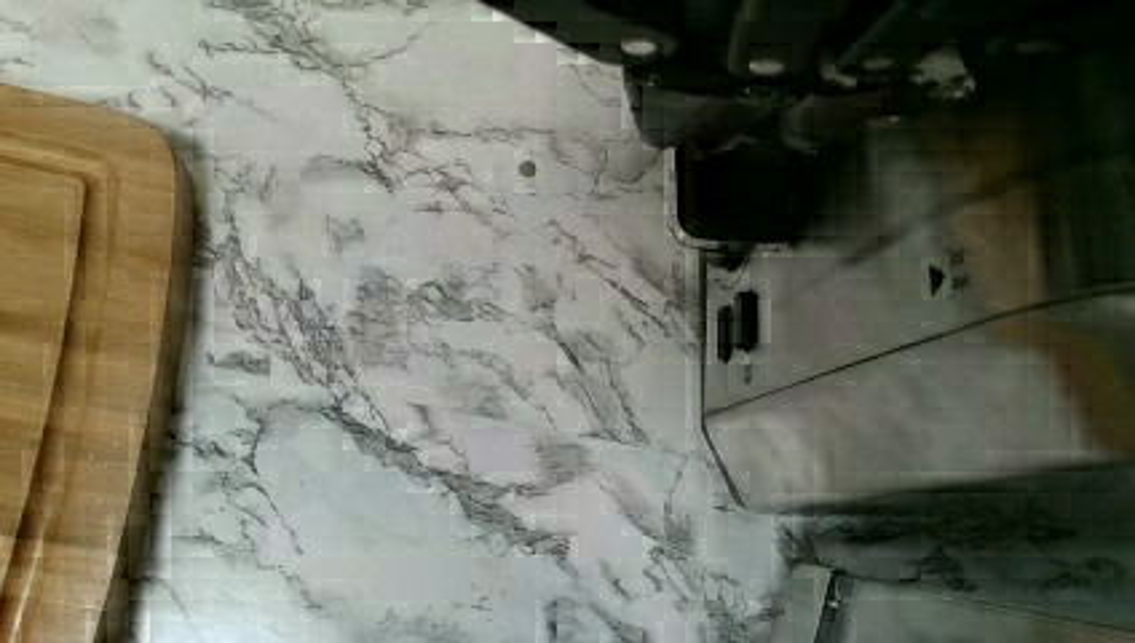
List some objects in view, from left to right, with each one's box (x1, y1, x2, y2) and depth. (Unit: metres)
1. wooden cutting board: [0, 86, 193, 640], 0.240 m
2. silver metal appliance: [704, 59, 1135, 509], 0.134 m

